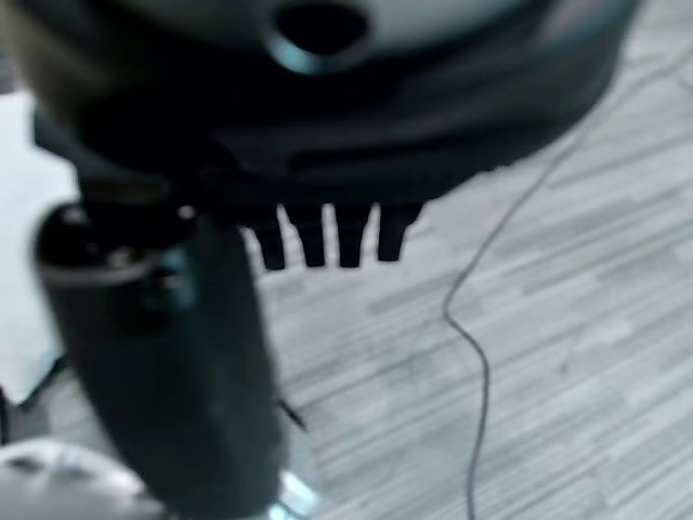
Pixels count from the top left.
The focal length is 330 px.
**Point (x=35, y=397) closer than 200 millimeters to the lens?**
No.

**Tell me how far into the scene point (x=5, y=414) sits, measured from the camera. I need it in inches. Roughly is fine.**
20 inches.

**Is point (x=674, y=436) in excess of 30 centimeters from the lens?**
Yes.

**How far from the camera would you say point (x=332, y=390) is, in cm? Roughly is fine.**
59 centimeters.

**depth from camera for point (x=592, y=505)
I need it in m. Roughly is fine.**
0.55 meters.

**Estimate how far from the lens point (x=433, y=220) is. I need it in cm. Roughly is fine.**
75 centimeters.

